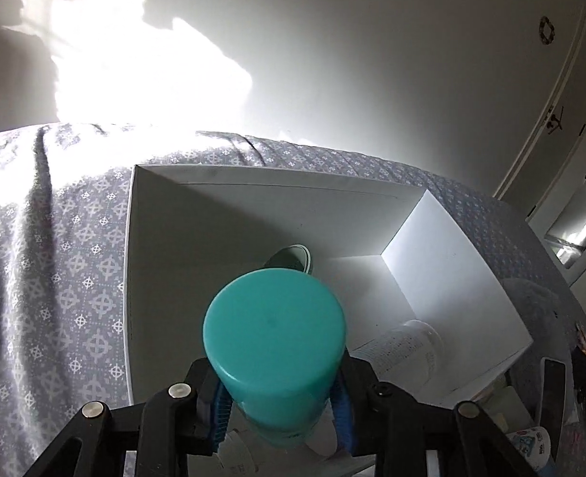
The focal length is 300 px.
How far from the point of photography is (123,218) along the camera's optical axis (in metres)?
0.249

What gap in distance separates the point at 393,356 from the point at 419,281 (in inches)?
5.03

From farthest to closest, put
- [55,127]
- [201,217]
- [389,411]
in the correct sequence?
[55,127] > [201,217] > [389,411]

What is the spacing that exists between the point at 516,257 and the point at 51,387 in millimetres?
753

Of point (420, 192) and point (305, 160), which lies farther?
point (305, 160)

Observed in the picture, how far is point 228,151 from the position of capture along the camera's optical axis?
0.391 m

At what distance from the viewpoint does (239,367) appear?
0.237 ft

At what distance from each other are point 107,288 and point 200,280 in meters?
0.080

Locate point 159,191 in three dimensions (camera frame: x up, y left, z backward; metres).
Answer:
(0.032, 0.087, -0.179)

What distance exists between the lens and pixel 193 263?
0.241 meters

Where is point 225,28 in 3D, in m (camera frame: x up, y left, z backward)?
(0.617, 0.187, -0.685)

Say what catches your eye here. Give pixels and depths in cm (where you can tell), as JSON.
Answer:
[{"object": "green cup", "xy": [291, 256], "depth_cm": 25.2}, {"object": "clear bottle", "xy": [406, 348]}, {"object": "teal bottle", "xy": [273, 348], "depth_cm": 7.7}, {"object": "open white box", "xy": [129, 305]}]

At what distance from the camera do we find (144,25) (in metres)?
0.604

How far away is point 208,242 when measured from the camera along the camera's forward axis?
22.9 cm

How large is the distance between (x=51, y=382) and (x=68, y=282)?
86 mm

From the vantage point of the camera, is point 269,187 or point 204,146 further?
point 204,146

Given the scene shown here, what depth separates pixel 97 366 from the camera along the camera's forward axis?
152 mm

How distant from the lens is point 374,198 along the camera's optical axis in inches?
10.17
